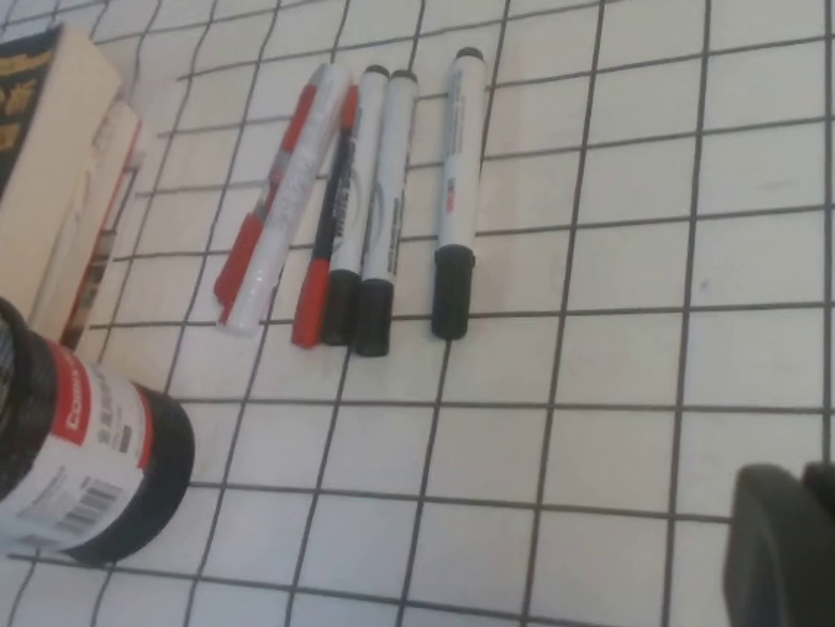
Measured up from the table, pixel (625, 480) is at 0.0 cm.
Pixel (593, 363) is 0.0 cm above the table.
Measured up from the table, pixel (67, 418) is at 6.6 cm.
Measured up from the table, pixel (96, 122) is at 2.7 cm.
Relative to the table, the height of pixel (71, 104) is 4.5 cm.
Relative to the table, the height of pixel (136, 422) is 2.8 cm.
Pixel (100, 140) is 2.1 cm above the table.
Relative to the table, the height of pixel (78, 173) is 2.7 cm.
